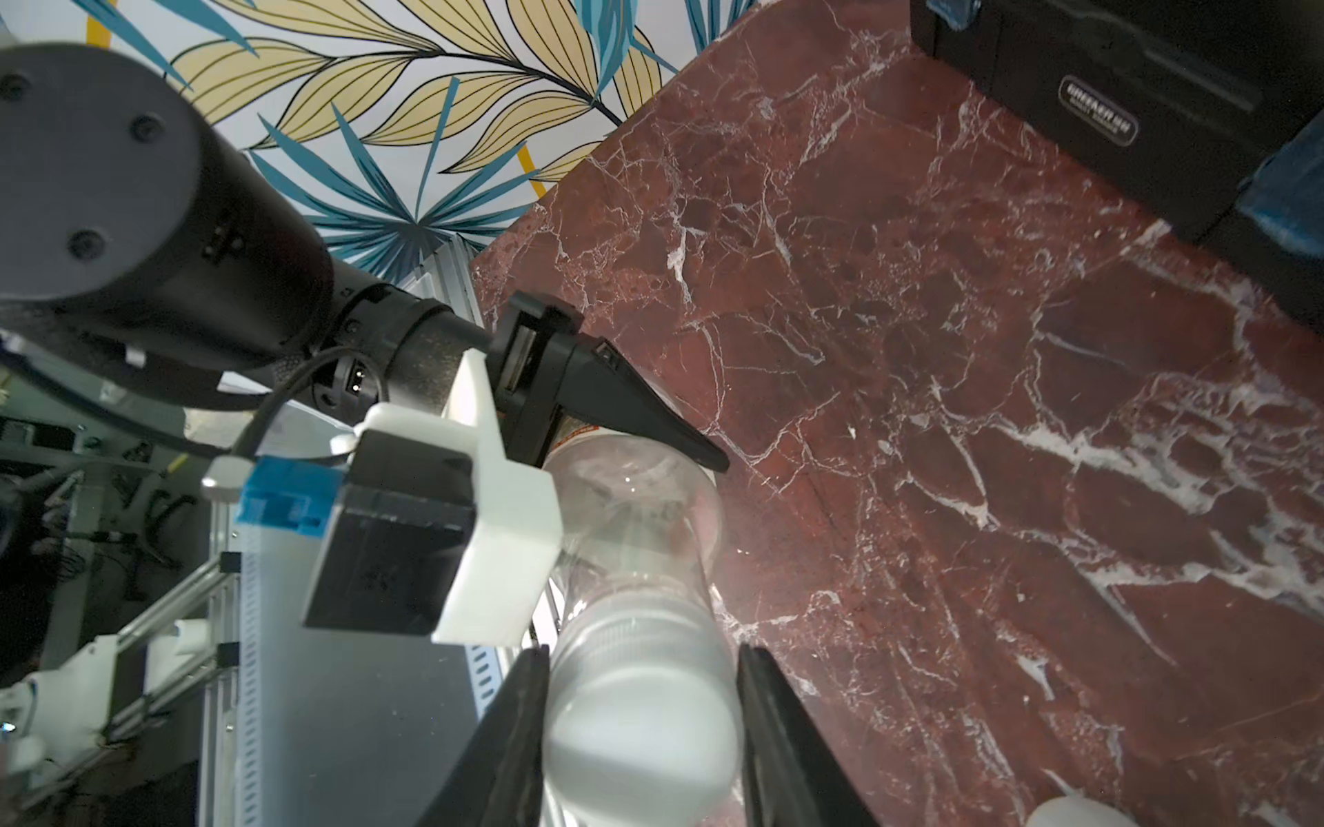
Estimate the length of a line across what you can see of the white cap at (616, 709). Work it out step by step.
Actual size: about 3.2 cm
Edge pixels: (547, 709), (739, 709)
Size in the image = 739 - 547 = 192 px
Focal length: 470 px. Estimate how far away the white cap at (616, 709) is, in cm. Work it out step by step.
Depth = focal length * actual size / size in the image = 470 * 3.2 / 192 = 7.8 cm
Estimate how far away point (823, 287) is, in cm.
42.4
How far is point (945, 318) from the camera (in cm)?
37.1
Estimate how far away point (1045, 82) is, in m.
0.335
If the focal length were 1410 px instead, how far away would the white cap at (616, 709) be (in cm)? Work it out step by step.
Depth = focal length * actual size / size in the image = 1410 * 3.2 / 192 = 23.5 cm
